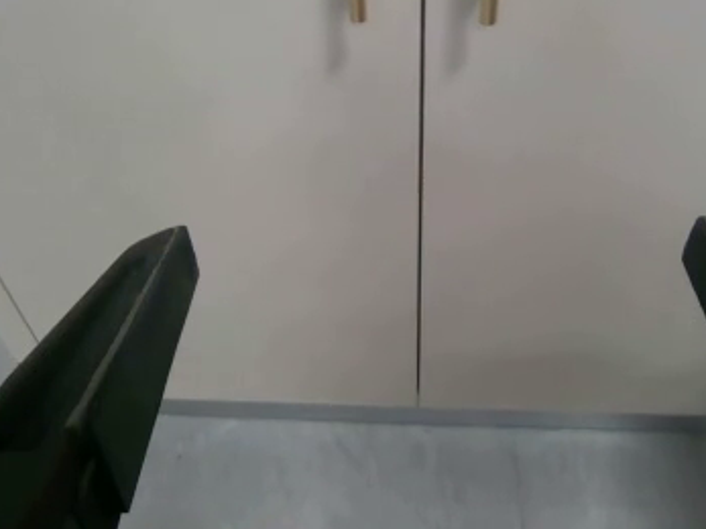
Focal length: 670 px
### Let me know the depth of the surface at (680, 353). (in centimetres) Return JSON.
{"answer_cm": 58.8}

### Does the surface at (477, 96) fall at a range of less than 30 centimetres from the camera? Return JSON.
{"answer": false}

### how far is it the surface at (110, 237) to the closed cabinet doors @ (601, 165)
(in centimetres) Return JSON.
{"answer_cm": 37.8}

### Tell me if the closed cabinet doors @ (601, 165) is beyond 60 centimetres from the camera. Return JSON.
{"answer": false}

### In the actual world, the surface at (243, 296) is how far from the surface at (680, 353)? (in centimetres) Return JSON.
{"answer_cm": 39.6}

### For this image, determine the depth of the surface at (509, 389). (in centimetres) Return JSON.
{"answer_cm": 63.4}

